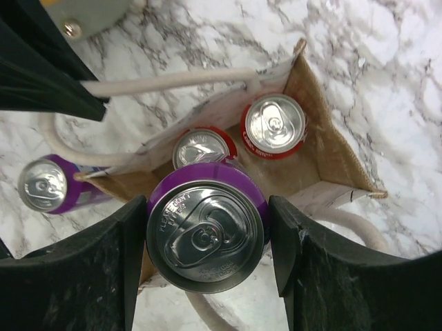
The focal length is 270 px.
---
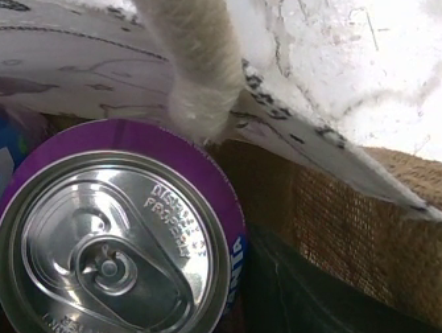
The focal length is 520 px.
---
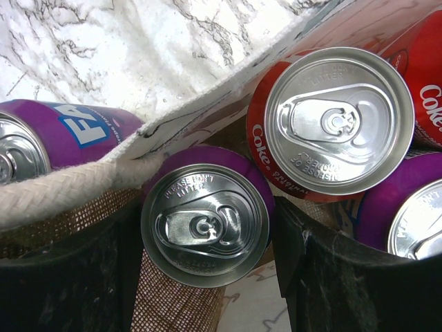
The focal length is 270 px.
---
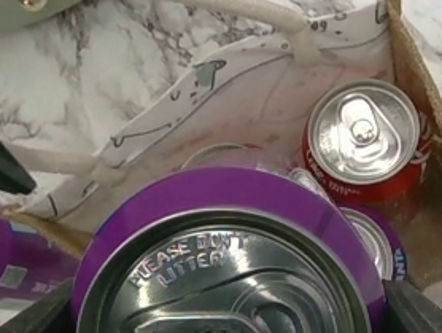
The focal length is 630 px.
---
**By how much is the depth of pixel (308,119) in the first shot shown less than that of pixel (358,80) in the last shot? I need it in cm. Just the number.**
6

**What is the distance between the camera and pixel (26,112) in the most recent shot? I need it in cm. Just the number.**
51

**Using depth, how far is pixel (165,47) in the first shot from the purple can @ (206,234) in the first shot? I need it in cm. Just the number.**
33

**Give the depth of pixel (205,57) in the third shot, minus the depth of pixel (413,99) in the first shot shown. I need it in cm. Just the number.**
-13

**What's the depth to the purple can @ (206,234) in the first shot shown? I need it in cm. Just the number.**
12

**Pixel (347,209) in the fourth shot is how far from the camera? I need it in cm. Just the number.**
29

